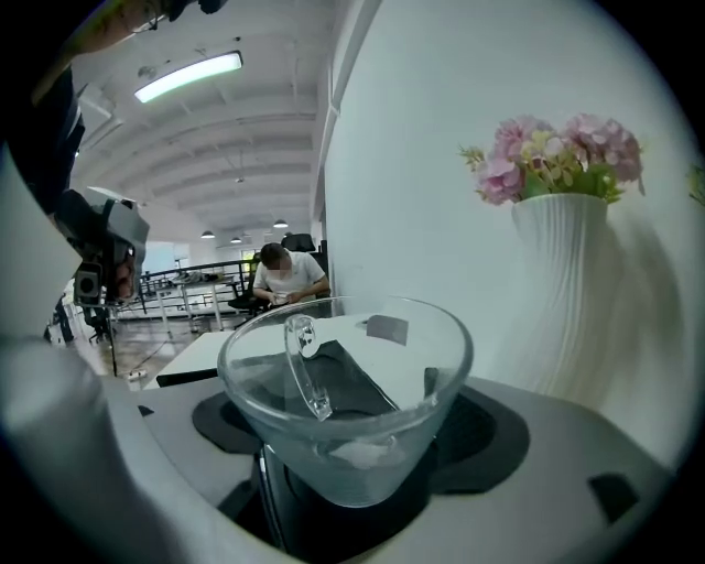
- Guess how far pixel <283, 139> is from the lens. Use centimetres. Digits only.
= 263.4
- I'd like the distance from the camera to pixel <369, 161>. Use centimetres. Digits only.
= 49.8
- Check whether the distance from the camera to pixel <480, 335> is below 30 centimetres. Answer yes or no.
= yes
